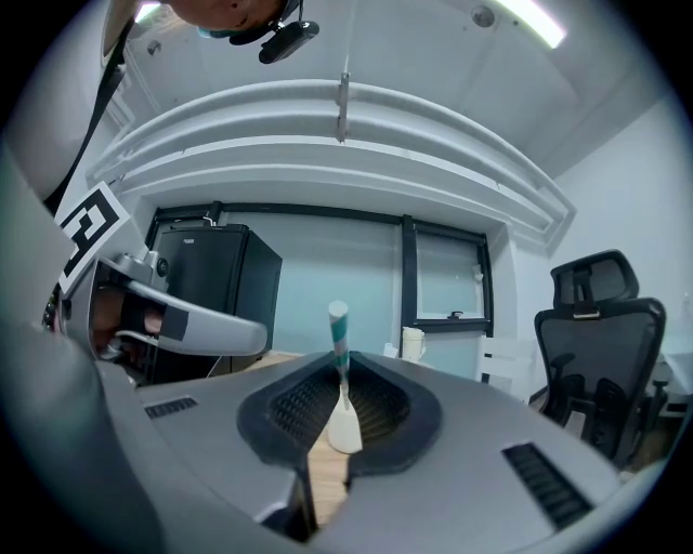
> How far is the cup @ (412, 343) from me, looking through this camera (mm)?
667 mm
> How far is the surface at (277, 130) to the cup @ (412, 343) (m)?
1.38 m
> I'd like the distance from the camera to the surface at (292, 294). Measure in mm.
1165 mm
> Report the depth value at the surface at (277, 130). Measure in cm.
75 cm
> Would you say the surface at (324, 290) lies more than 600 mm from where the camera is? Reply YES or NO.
YES
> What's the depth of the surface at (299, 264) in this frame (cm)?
122 cm
